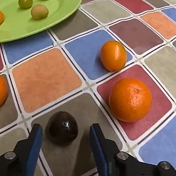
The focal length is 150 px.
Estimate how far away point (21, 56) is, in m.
0.191
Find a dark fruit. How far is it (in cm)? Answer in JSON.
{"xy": [63, 130], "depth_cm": 11.6}
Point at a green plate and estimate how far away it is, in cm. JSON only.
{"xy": [63, 7], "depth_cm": 22.4}
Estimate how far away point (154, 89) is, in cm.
14.7
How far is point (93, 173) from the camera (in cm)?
11.2
